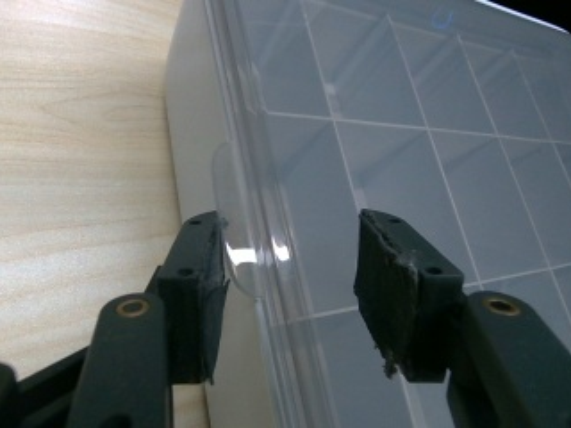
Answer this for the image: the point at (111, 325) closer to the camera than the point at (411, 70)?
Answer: yep
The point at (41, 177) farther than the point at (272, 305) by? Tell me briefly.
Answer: 5.6 centimeters more distance.
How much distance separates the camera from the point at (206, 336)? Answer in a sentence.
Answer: Its depth is about 7.4 centimeters.
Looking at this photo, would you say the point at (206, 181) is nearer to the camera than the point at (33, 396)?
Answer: nope
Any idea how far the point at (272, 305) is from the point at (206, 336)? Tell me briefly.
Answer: roughly 2.9 centimeters
